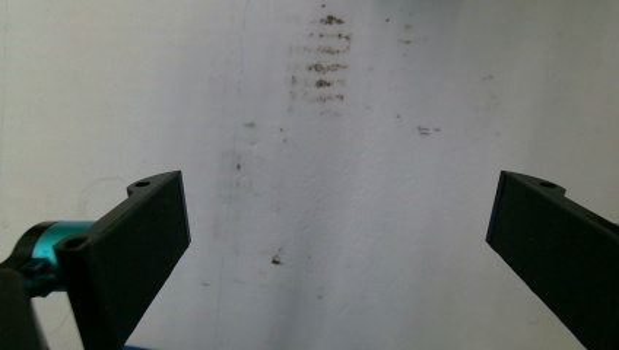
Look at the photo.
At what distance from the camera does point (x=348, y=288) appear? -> 23.8 centimetres
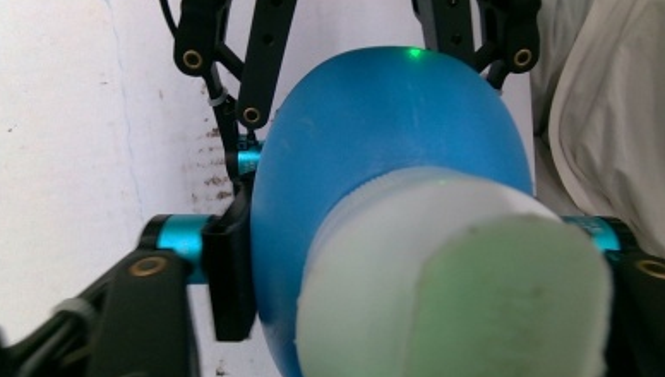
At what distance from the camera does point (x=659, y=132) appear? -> 34.3 centimetres
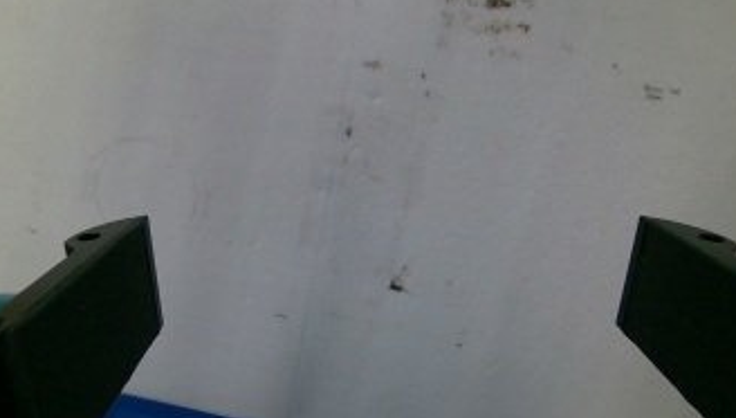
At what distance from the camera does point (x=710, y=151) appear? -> 22.8 centimetres
